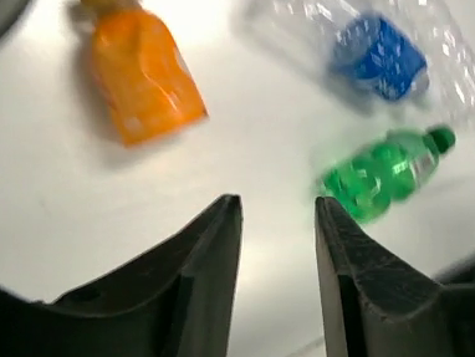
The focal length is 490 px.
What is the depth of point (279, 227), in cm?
43.7
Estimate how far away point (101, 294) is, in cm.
7.4
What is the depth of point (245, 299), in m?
0.415
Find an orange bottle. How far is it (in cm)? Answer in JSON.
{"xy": [151, 93], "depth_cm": 31.4}
